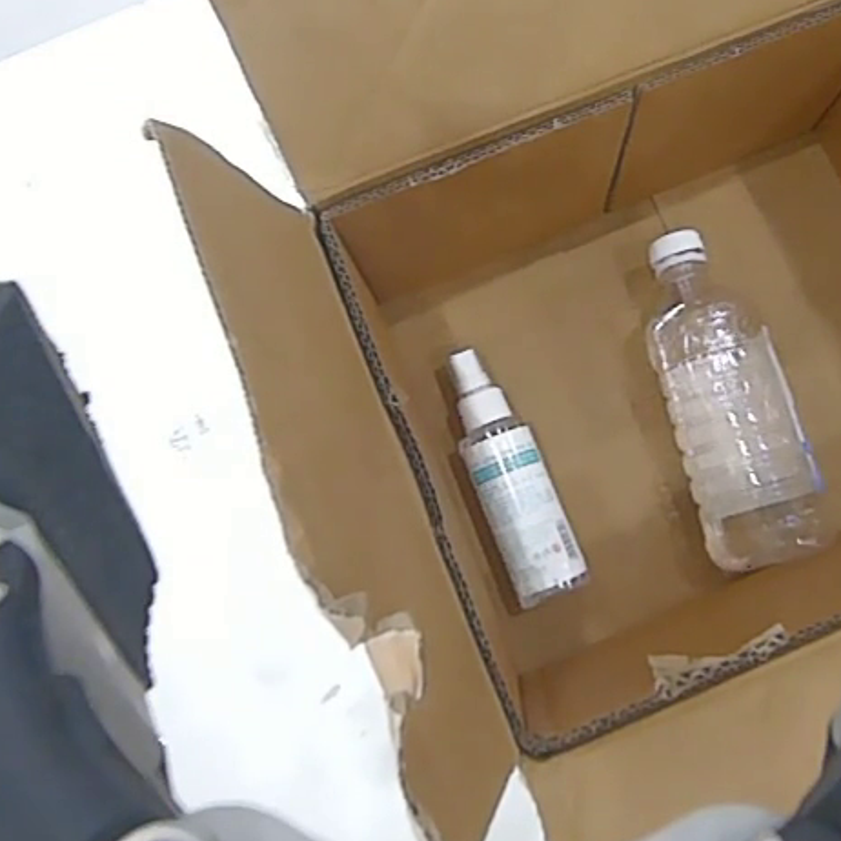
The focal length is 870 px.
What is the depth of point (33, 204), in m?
0.543
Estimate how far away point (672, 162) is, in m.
0.489
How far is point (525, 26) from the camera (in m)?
0.356
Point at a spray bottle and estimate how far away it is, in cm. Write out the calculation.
Position in the image: (508, 481)
Edges: (461, 350), (556, 595)
Apparent span = sqrt((556 - 461)^2 + (595 - 350)^2) = 263 px
Real span ≈ 13.9 cm
Depth = focal length * real span / apparent span = 870 * 13.9 / 263 = 46.0 cm
